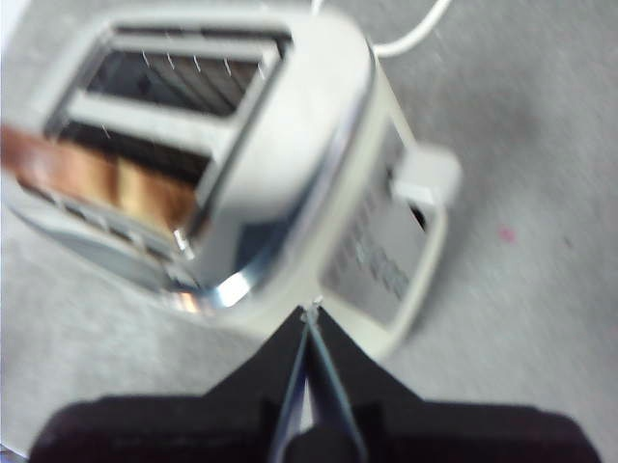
how far is the button at [427, 176] in front of gripper along the direction its pointing
a) 80 mm
b) 115 mm
c) 56 mm
a) 80 mm
Is the button at [427, 176] left or right of the gripper, and by how much?
a) right: 51 mm
b) left: 51 mm
a) right: 51 mm
Please tell me how far I should go up or down in the gripper's own frame to center on the button at [427, 176].
a) down: 23 mm
b) up: 23 mm
b) up: 23 mm
